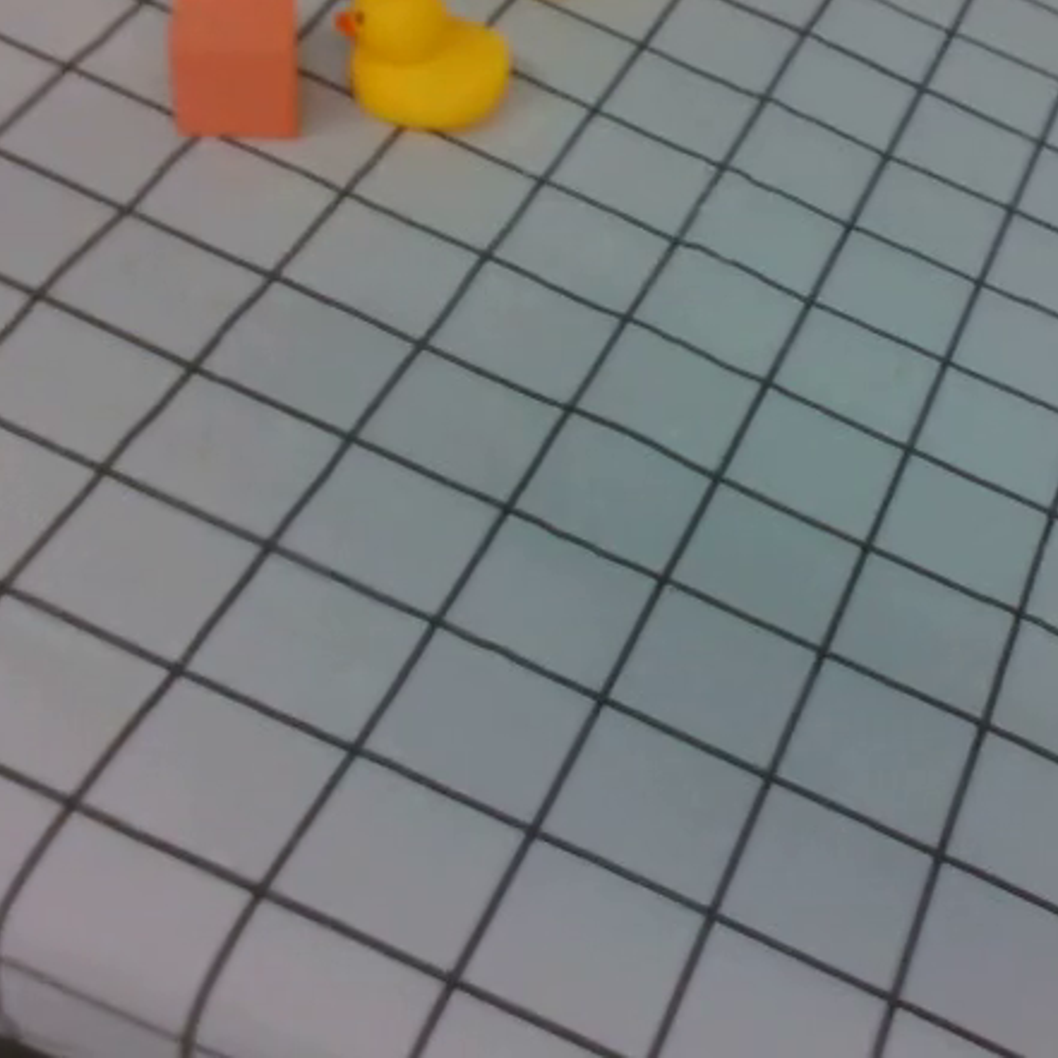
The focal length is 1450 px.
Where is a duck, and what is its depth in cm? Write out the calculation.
Position in the image: (430, 68)
Edge pixels: (373, 113), (452, 14)
Size in pixels = √((452 − 373)² + (113 − 14)²) = 127 px
True size ≈ 4.1 cm
Depth = focal length × true size / size in pixels = 1450 × 4.1 / 127 = 46.8 cm
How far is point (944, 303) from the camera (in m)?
0.486
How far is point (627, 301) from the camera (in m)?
0.456
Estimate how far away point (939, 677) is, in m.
0.408
